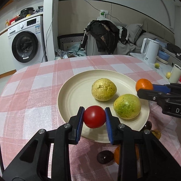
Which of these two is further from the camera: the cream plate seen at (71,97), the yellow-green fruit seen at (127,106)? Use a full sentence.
Comparing the yellow-green fruit seen at (127,106) and the cream plate seen at (71,97), the more distant object is the cream plate.

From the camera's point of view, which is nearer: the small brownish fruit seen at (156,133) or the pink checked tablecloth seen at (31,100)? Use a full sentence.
Looking at the small brownish fruit seen at (156,133) and the pink checked tablecloth seen at (31,100), what sits nearer the lens is the small brownish fruit.

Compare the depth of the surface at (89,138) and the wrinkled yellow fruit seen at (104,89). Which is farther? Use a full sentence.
Of the surface at (89,138) and the wrinkled yellow fruit seen at (104,89), the one sitting further away is the wrinkled yellow fruit seen at (104,89).

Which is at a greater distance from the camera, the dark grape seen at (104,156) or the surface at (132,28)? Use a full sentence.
From the camera's viewpoint, the farther of the dark grape seen at (104,156) and the surface at (132,28) is the surface at (132,28).

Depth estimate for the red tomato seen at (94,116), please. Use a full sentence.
From where the picture was taken, the red tomato seen at (94,116) is about 102 mm away.

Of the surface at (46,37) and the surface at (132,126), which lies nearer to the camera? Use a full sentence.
Between the surface at (46,37) and the surface at (132,126), the one that comes first in depth is the surface at (132,126).

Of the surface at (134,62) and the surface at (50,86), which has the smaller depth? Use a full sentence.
Comparing the surface at (134,62) with the surface at (50,86), the nearer to the camera is the surface at (50,86).

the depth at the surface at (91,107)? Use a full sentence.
The estimated depth of the surface at (91,107) from the camera is 112 mm.

